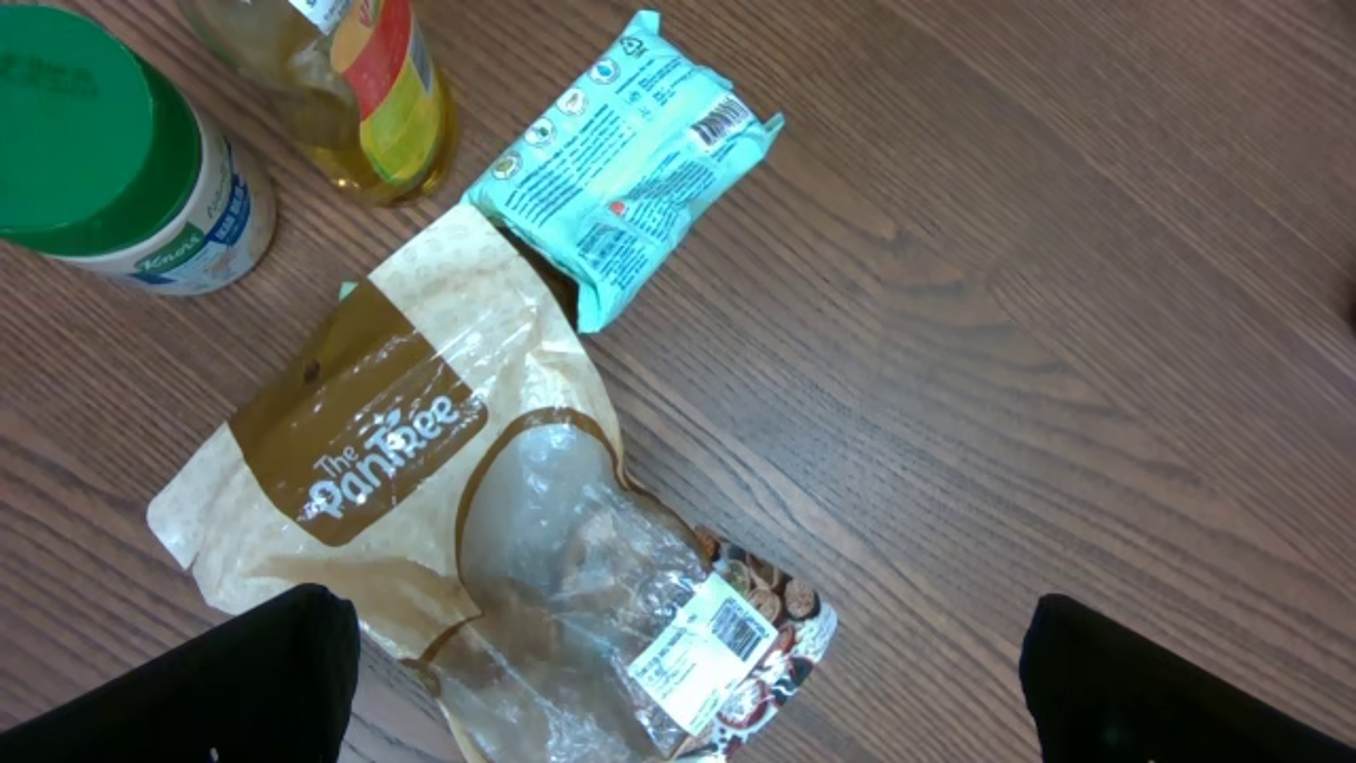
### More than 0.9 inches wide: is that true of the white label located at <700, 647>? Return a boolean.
true

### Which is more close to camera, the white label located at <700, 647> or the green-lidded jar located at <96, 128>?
the green-lidded jar

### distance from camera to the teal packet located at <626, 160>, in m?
0.274 metres

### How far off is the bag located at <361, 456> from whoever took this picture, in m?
0.225 metres

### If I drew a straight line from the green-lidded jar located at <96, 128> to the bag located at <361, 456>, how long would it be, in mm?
117 millimetres

